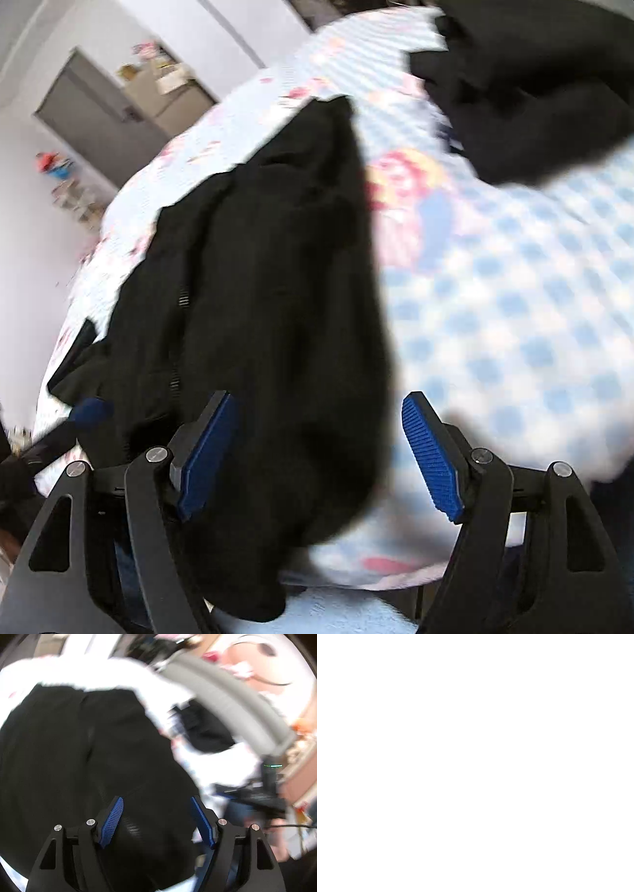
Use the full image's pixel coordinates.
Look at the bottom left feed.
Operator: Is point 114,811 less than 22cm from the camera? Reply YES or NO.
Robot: YES
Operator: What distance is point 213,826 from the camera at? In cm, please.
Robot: around 7.0cm
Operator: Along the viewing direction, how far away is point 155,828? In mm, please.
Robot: around 185mm
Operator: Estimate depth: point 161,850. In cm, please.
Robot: around 16.3cm
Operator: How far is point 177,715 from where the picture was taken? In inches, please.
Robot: around 18.3in
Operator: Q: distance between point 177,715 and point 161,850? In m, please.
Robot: around 0.464m
